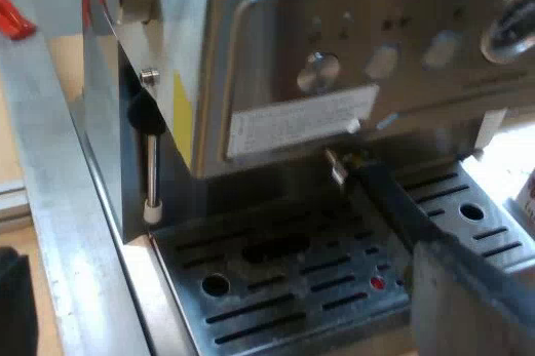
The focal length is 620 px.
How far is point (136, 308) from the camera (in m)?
0.42
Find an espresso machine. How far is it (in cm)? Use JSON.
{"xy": [292, 42], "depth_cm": 23.0}
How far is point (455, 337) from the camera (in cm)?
10.3
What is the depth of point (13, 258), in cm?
10.9
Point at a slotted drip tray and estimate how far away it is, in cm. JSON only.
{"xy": [282, 273], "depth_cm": 44.4}
